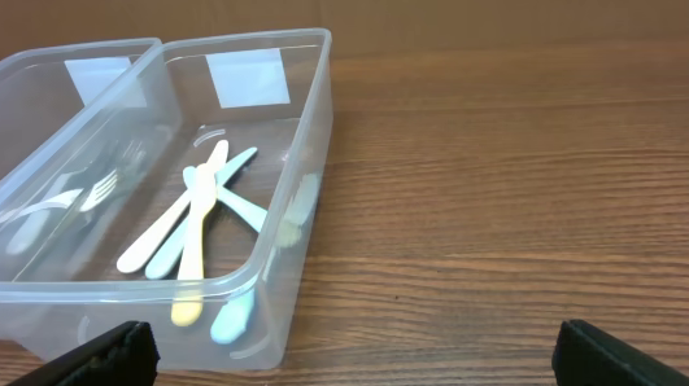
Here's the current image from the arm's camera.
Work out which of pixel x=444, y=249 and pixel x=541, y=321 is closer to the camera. pixel x=541, y=321
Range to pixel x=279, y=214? 20.9cm
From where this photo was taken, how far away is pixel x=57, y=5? 60.1cm
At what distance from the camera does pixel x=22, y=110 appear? 46.3cm
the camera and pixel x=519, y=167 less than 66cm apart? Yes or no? yes
